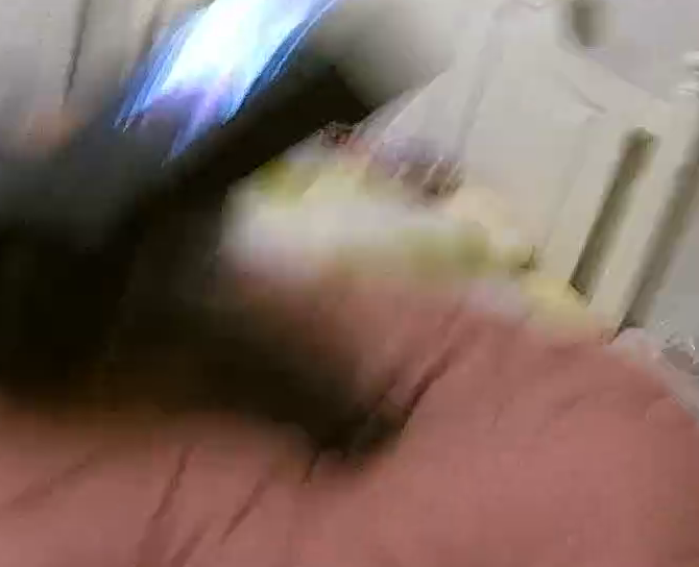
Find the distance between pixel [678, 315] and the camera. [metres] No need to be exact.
1.16 m.

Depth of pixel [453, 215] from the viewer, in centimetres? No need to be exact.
137 cm.

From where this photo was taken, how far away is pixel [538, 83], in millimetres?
1221 mm.

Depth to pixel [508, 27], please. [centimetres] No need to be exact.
124 cm.

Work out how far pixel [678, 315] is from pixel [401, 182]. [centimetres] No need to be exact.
60 cm.

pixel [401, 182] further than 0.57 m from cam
Yes.

